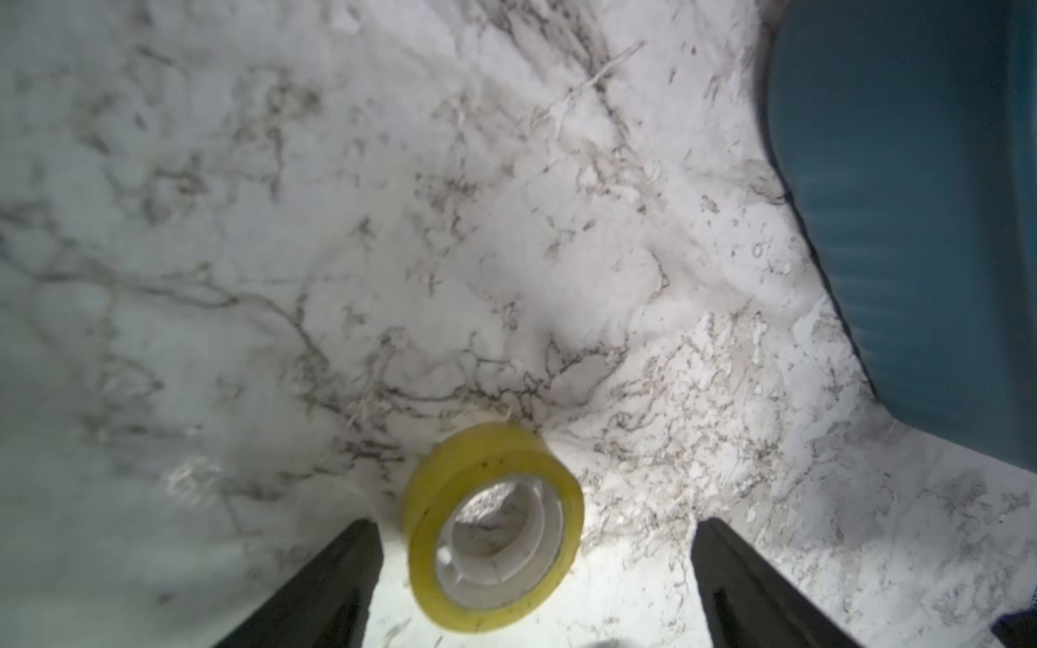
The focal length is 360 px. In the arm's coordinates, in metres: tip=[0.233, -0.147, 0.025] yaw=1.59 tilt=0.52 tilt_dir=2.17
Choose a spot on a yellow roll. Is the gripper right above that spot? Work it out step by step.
Yellow roll: pixel (473, 595)
Going straight down, the gripper lands at: (505, 497)
Error right in the image ≈ -0.015 m
Error up in the image ≈ -0.014 m
Image right, in the arm's axes = (cos(yaw), sin(yaw)) = (cos(1.59), sin(1.59)) = (-0.019, 1.000)
Image up, in the arm's axes = (-sin(yaw), cos(yaw)) = (-1.000, -0.019)
Move = error right * image right + error up * image up = -0.015 * (-0.019, 1.000) + (-0.014) * (-1.000, -0.019) = (0.014, -0.015) m
New position = tip + move = (0.233, -0.147) + (0.014, -0.015) = (0.247, -0.162) m
Distance to move = sqrt(0.014^2 + (-0.015)^2) = 0.021 m
Lined up (within 0.02 m)? 0.021 >= 0.02, so no
